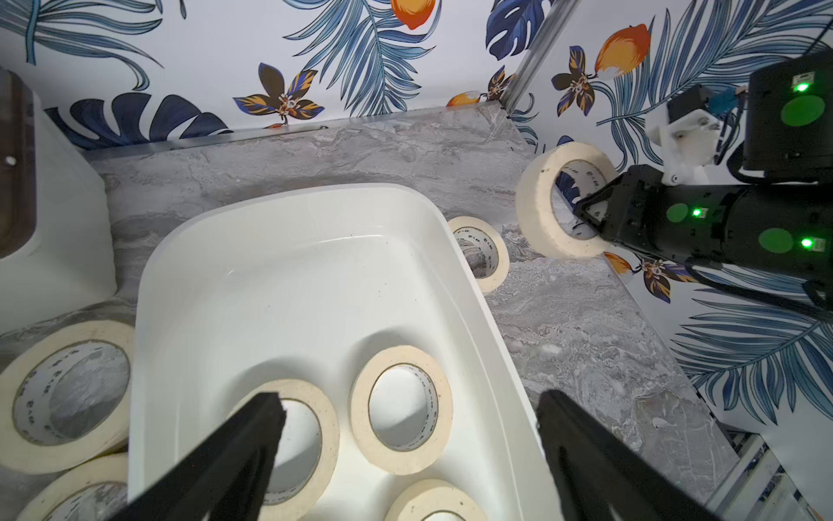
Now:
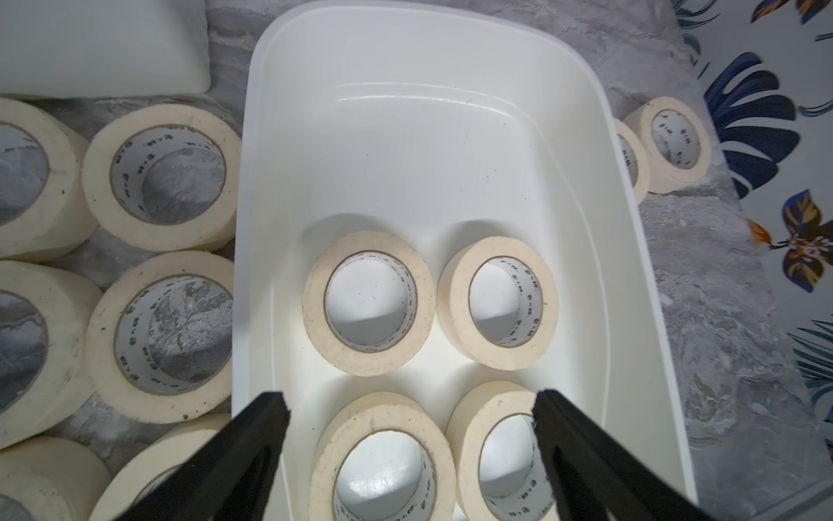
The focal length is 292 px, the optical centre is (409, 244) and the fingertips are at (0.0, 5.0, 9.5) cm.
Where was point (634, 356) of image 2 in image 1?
[515, 423]
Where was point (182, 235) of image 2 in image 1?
[87, 447]
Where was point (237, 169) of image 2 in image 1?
[133, 367]
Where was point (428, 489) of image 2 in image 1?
out of view
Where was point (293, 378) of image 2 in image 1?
out of view
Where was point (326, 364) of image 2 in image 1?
out of view
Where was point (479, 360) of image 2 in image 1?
[390, 471]
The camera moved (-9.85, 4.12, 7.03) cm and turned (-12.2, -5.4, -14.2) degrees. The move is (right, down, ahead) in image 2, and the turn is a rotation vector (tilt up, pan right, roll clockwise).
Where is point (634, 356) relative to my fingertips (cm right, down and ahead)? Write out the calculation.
Match in image 1: (515, 423)
Lens distortion: small
Corrected for the turn = (515, 423) rotated by (12.2, 5.4, 14.2) degrees = (497, 372)
Disparity in x = 497 - 634 = -137 px
Pixels from centre = 497 - 409 = 88 px
Depth = (focal length * move right - pixels from centre * move ahead) / disparity = (292 * (-9.85) - 88 * 7.03) / (-137) = (-2876.2 - 618.64) / (-137) = -3494.84 / (-137) = 25.5 cm
Right of the camera: about 19.7 cm
Down from the camera: about 9.2 cm
From the fingertips = (right, down, depth) - fingertips = (19.7, 9.2, 25.5) - (0.0, 5.0, 9.5) = (19.7, 4.2, 16.0) cm
Between the fingers? no
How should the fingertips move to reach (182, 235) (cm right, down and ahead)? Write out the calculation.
Match in image 1: (87, 447)
Lens distortion: small, but non-square pixels can throw off triangulation
Estimated depth: about 22.7 cm
Right of the camera = (x - centre x) * depth / focal length = (182 - 409) * 22.7 / 292 = -17.6 cm
Down from the camera = (y - centre y) * depth / focal length = (235 - 244) * 22.7 / 292 = -0.7 cm
From the fingertips = (right, down, depth) - fingertips = (-17.6, -0.7, 22.7) - (0.0, 5.0, 9.5) = (-17.6, -5.7, 13.2) cm
Between the fingers? no
